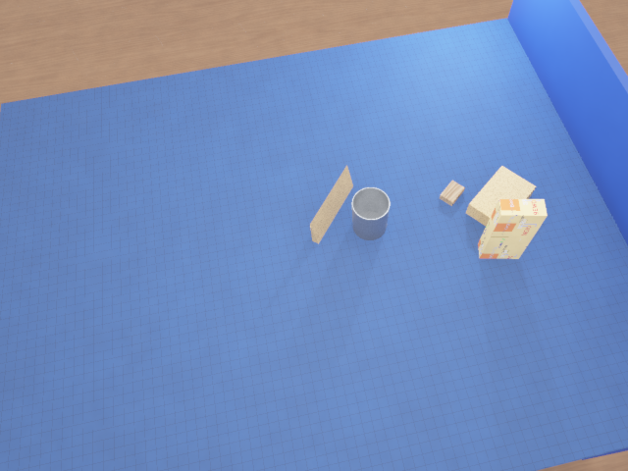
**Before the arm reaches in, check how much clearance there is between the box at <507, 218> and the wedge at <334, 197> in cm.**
29.0

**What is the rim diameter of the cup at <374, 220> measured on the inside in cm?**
7.0

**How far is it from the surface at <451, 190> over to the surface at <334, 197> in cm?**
25.2

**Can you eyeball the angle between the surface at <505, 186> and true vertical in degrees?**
90

